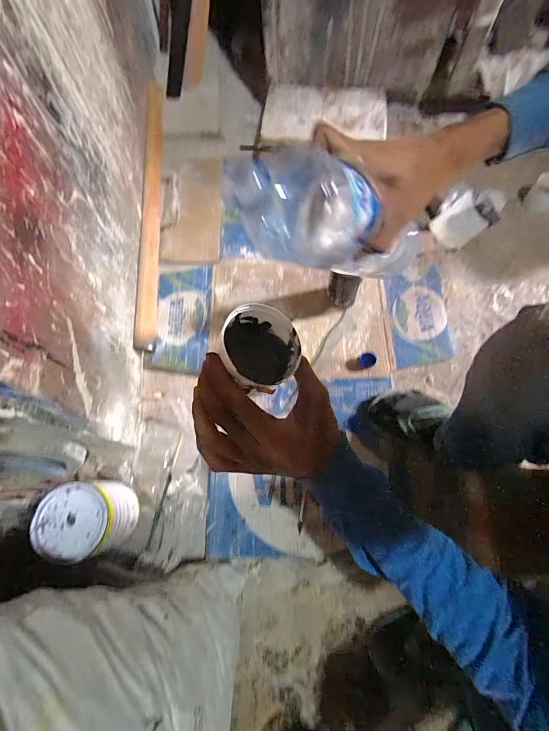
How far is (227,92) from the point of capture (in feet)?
3.07

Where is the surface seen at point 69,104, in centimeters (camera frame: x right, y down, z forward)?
(-30.0, -38.3, 50.9)

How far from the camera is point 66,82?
504 mm

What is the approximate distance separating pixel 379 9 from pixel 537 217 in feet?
1.88

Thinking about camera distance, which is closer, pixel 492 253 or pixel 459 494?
pixel 459 494

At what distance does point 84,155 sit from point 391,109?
789 mm

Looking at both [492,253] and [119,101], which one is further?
[492,253]

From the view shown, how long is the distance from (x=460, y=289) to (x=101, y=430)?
75.0cm

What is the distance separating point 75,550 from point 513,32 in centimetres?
152.0

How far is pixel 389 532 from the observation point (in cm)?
31.6

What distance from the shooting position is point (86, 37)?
1.901 ft

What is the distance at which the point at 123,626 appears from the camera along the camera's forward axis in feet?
1.23

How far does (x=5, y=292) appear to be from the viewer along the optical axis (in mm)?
360

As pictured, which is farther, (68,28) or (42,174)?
(68,28)

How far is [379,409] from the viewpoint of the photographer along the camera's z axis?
2.094 feet

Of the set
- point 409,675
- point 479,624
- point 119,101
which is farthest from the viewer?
point 119,101

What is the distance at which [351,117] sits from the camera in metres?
0.81

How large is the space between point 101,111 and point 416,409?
0.76 metres

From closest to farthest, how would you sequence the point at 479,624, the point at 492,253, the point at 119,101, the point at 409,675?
1. the point at 479,624
2. the point at 409,675
3. the point at 119,101
4. the point at 492,253

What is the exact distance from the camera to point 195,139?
0.89 m

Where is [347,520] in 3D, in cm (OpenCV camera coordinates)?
(6.7, 14.4, 32.2)

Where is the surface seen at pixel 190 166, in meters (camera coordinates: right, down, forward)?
(-0.212, -0.505, 0.878)

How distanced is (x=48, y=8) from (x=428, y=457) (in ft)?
2.81
